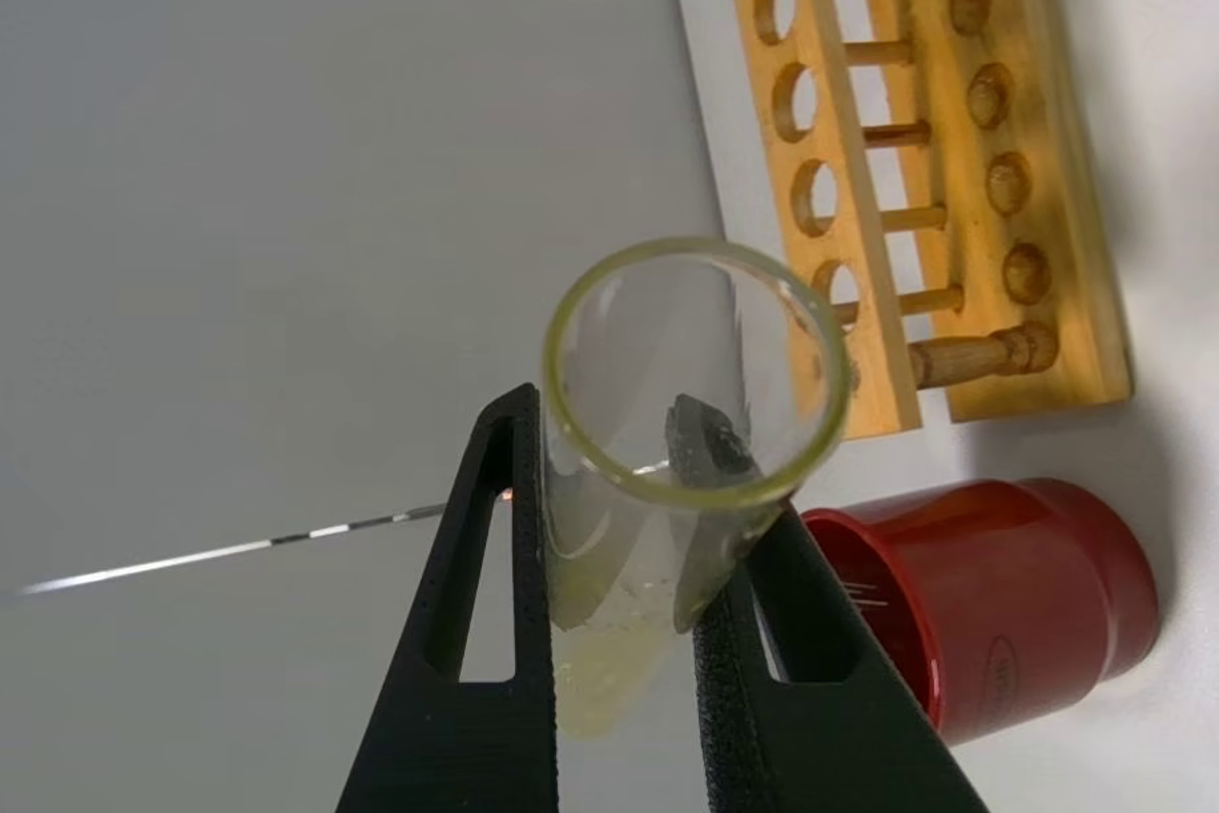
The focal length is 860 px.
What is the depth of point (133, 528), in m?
0.401
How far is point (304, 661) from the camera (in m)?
0.415
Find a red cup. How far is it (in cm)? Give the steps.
Location: (994, 570)
Opposite edges: (942, 487), (1075, 701)
Span in pixels = sqrt((1075 - 942)**2 + (701 - 487)**2) = 252 px
Physical span ~ 7.3 cm
Distance = focal length * physical span / span in pixels = 860 * 7.3 / 252 = 24.9 cm
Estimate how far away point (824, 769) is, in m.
0.072
